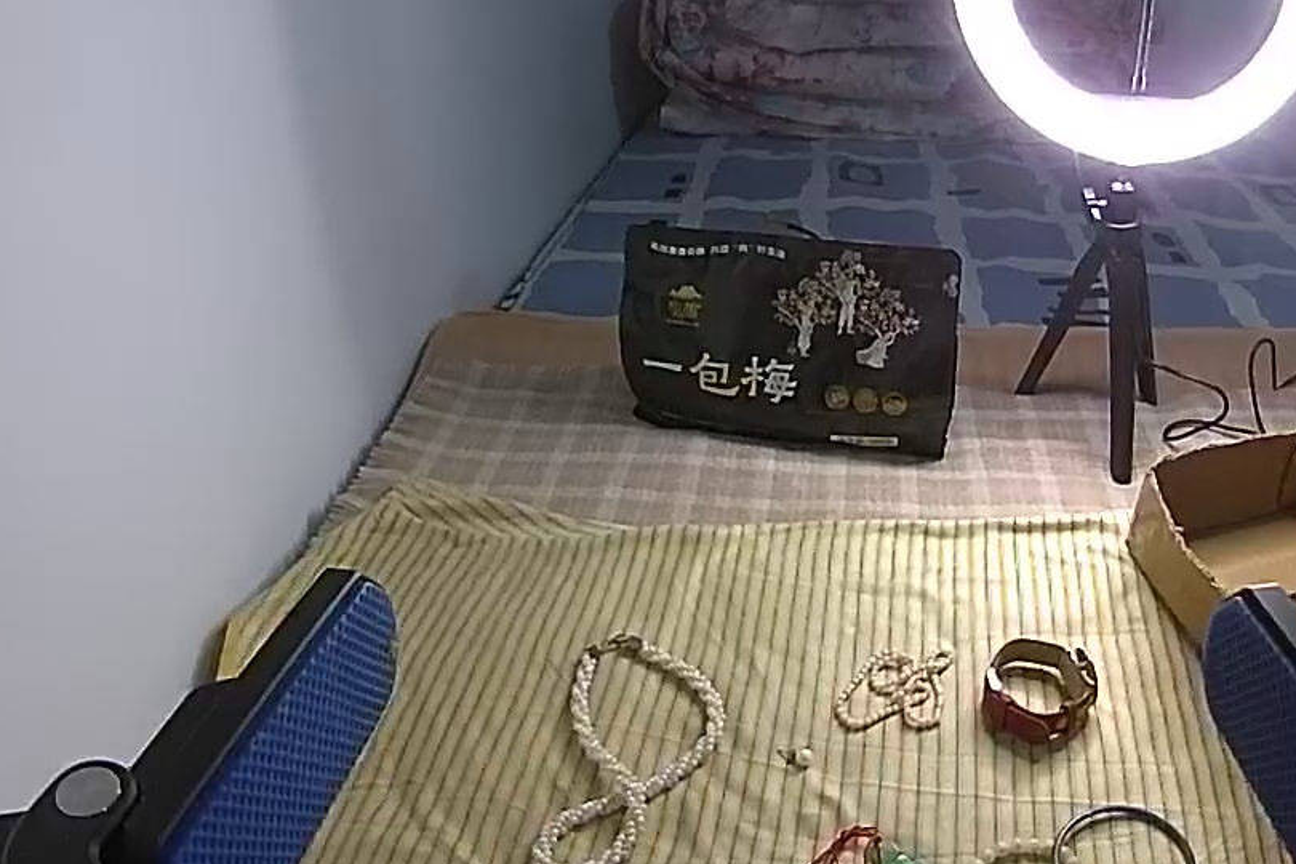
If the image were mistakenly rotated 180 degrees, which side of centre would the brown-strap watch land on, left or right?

Left.

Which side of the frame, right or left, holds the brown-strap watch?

Right.

